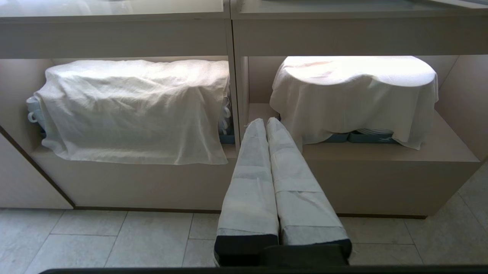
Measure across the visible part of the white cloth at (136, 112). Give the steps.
Physical size ~ 66.5 cm
Opposite edges: (42, 112), (220, 112)
Size in the image = 220 - 42 = 178 px
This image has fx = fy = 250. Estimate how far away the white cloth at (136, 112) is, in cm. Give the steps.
Distance from the camera = focal length * physical size / size in the image = 250 * 66.5 / 178 = 93.4 cm
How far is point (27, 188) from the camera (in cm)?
107.7
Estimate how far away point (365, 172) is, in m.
0.926
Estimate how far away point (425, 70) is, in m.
0.818
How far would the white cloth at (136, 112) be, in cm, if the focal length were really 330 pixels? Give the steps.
Distance from the camera = focal length * physical size / size in the image = 330 * 66.5 / 178 = 123.3 cm
